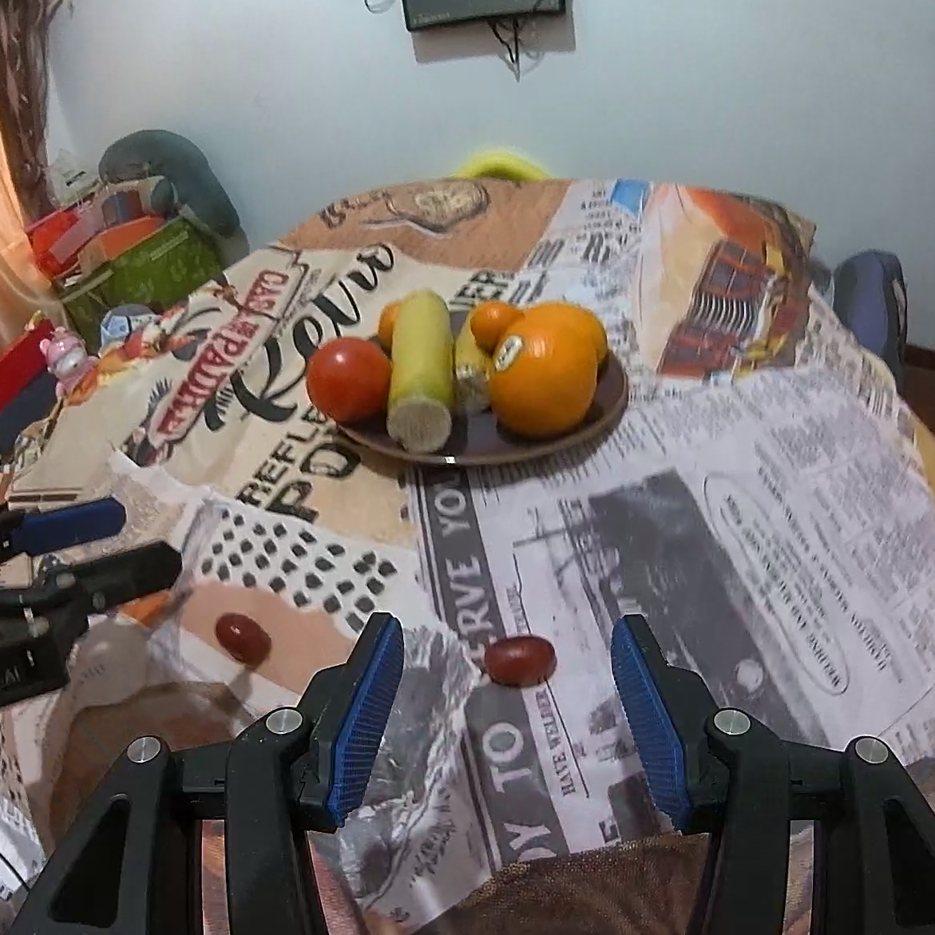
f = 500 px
To crop this photo so the red tomato located at (x=349, y=378) is cut out but the large orange located at (x=543, y=378) stays in, which side should be trimmed: left or right?
(1) right (2) left
(2)
Which of the red tomato located at (x=349, y=378) or the large orange located at (x=543, y=378) could be slid right, as the camera sees it, without getting any closer to the other?
(1) the red tomato (2) the large orange
(2)
If the cloth located at (x=758, y=490) were shoved to the left across the picture, would it head toward the middle or the edge?
(1) the edge (2) the middle
(2)
